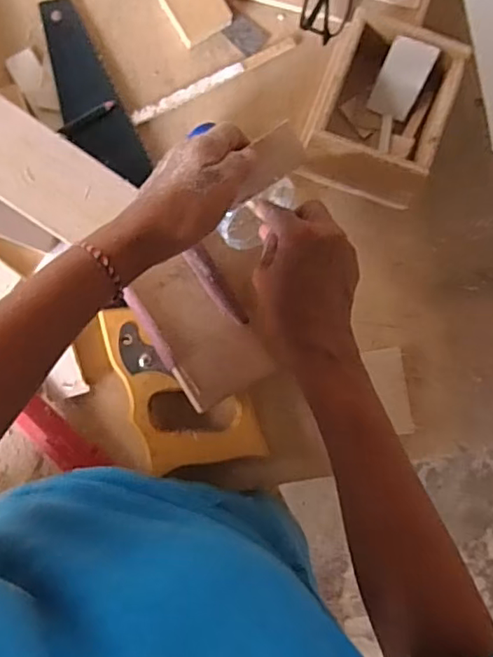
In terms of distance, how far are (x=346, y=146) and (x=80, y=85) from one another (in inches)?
8.97

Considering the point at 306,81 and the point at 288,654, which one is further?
the point at 306,81

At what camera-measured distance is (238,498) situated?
42.3 centimetres

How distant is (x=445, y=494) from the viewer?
1219 millimetres

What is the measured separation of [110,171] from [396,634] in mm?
374

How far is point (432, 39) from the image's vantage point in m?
0.422

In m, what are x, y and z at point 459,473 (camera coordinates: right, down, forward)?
(0.440, 0.301, 1.231)

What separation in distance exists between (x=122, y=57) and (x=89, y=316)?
270mm

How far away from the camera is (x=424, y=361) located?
46.6cm

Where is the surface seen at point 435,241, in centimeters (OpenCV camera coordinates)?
(15.1, -7.1, 46.8)

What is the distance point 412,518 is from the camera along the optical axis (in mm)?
346

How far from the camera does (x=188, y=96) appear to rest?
462mm

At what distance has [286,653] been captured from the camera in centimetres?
22.2

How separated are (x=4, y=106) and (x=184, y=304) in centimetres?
21.2

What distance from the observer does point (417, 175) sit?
1.364 feet

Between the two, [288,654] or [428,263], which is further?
[428,263]

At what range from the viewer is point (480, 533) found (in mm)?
1219

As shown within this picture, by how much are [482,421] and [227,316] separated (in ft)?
0.730

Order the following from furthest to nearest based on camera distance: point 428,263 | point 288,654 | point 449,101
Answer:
point 428,263 > point 449,101 > point 288,654

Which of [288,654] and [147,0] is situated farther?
[147,0]

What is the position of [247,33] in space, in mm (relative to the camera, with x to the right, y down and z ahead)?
(0, -250, 470)

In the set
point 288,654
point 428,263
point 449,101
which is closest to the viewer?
point 288,654

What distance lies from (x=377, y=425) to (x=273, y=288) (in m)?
0.107
